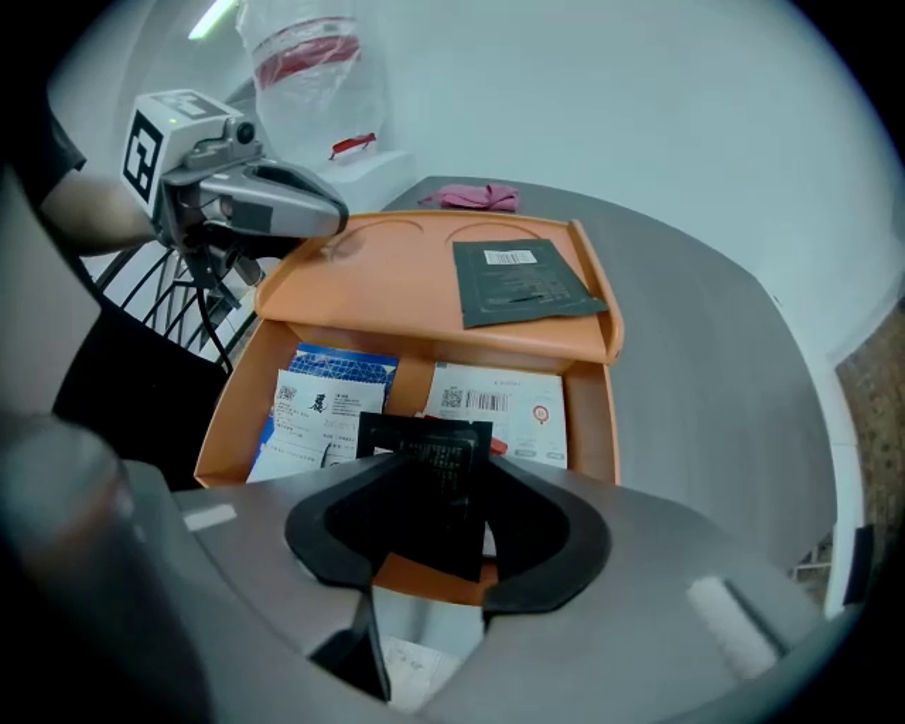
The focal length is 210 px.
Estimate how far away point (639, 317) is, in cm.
20.2
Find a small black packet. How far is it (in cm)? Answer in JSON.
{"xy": [441, 474], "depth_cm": 9.8}
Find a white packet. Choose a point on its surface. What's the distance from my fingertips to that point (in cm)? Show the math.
Where the fingertips would meet: pixel (438, 454), depth ≈ 10.7 cm
White packet: pixel (498, 412), depth ≈ 13.7 cm
Forward = object depth − fingertip depth = 13.7 − 10.7 = 3.0 cm
Right of the fingertips ≈ 3.8 cm
Down from the fingertips ≈ -1.4 cm
Distance = √(forward² + right² + down²) = √(3.0² + 3.8² + (-1.4)²) = 5.0 cm
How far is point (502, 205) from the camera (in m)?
0.34
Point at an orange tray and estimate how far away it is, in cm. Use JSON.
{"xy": [383, 270], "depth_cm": 14.0}
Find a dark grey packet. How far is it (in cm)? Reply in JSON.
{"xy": [523, 282], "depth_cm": 12.3}
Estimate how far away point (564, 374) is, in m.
0.15
